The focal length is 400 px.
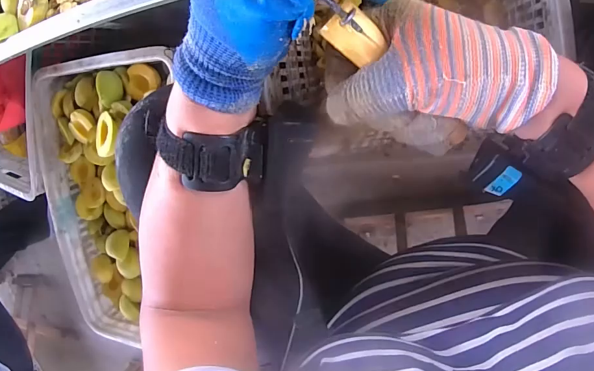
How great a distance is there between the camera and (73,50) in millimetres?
636

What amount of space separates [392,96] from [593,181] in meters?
0.141

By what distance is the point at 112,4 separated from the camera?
31.2 centimetres

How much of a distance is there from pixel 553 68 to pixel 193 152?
0.681 ft

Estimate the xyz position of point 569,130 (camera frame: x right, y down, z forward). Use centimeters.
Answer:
(15.4, -2.8, 18.8)

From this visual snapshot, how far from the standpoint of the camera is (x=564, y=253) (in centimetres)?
30.6

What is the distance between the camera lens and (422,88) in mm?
187

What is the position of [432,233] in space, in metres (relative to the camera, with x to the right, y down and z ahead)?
(0.261, 0.099, 0.748)

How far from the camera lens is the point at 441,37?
0.183 metres

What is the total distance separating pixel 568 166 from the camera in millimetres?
201

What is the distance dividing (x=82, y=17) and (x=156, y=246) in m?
0.235

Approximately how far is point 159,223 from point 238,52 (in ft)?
0.409

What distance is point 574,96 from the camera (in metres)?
0.182

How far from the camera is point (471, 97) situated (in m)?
0.187

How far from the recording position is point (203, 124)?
0.226 m

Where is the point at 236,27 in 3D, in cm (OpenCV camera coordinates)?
(-3.0, -7.1, 17.3)
